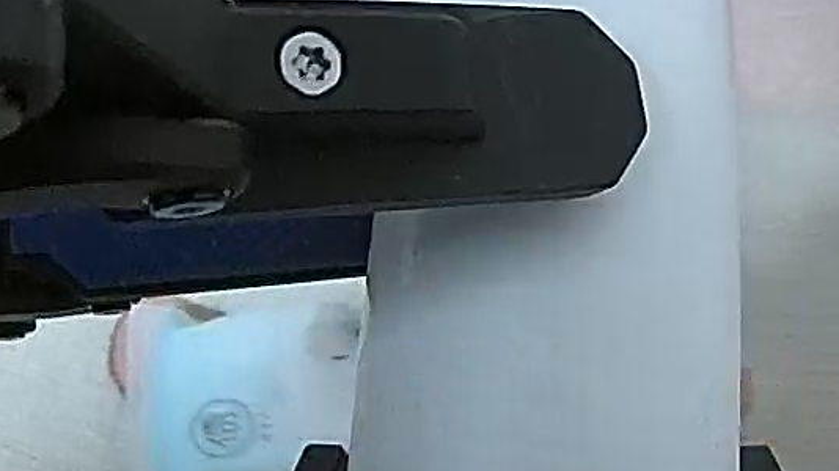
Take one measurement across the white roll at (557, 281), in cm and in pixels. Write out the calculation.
Physical span: about 4.0 cm
Endpoints: (370, 272), (738, 290)
Span in the image = sqrt((738 - 370)^2 + (290 - 272)^2) = 368 px
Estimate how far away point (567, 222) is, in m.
0.096
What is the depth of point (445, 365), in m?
0.094
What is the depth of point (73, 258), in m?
0.099
